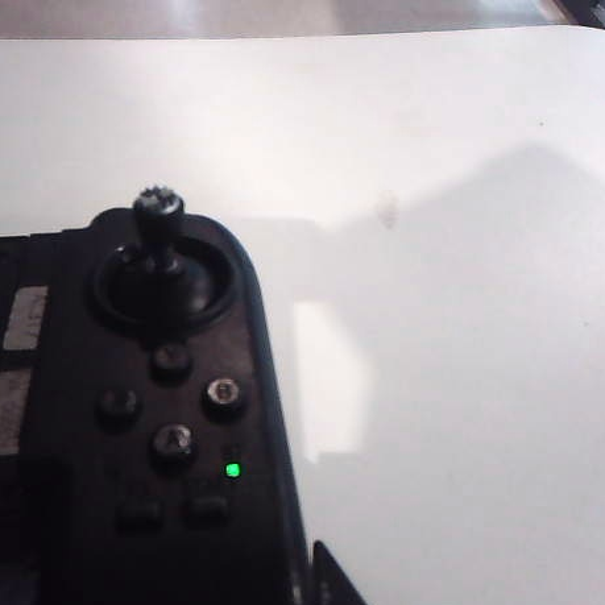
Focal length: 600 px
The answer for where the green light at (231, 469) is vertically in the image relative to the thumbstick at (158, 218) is down.
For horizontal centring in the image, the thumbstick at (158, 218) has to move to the right.
